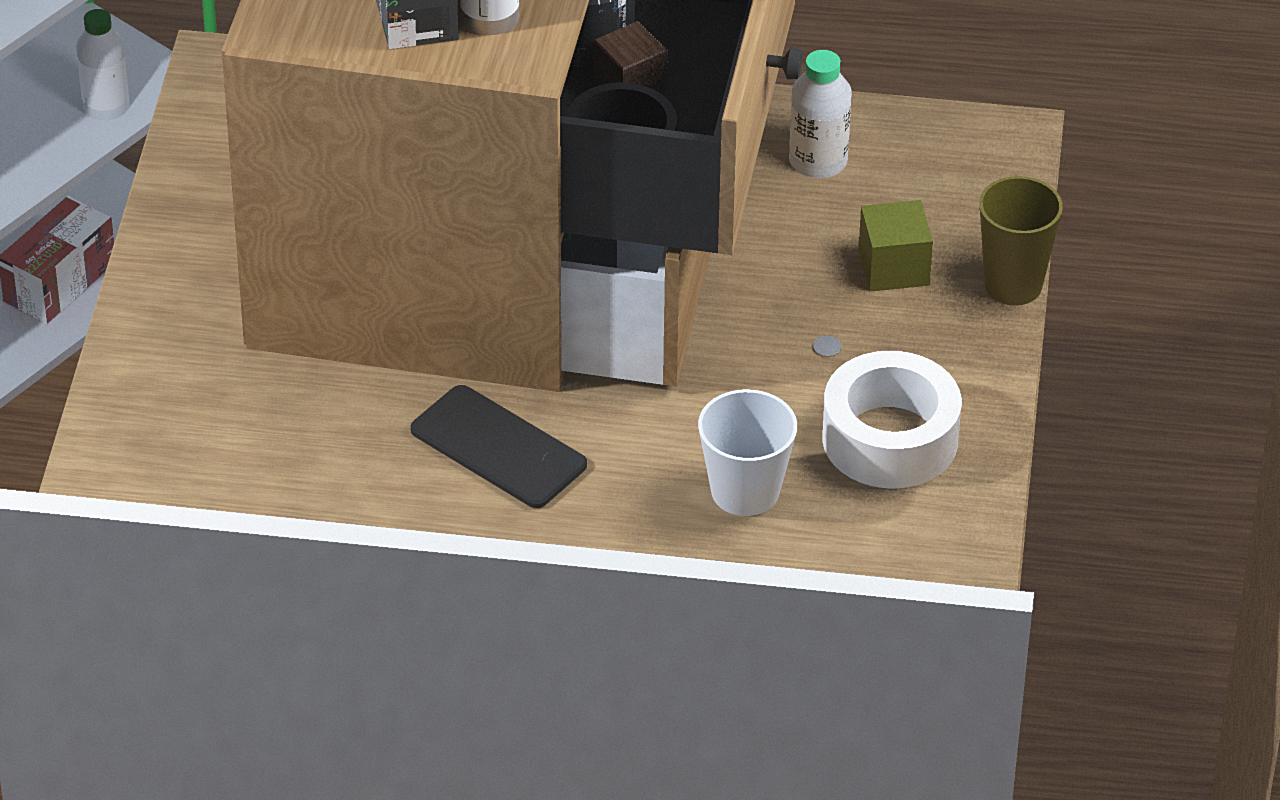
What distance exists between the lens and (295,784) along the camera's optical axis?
3740 mm

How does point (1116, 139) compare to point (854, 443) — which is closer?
point (854, 443)

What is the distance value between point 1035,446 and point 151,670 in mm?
1687

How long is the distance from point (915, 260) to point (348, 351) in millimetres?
497

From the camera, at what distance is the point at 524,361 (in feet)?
12.615

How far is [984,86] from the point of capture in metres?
5.539

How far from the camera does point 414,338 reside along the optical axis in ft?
12.631

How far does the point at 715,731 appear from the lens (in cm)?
362.4

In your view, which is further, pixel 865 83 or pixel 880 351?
pixel 865 83

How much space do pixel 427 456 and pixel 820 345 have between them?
358 millimetres

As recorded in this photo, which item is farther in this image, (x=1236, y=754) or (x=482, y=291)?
(x=1236, y=754)

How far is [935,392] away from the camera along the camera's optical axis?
3804mm

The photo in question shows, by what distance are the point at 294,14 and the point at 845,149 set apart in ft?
1.933

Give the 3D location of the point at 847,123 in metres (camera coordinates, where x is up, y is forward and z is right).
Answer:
(0.245, 4.026, 0.184)

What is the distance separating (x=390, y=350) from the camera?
12.683ft

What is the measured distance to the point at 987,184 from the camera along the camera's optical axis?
405.0 cm

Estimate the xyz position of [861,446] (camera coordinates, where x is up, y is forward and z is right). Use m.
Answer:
(-0.038, 3.763, 0.183)
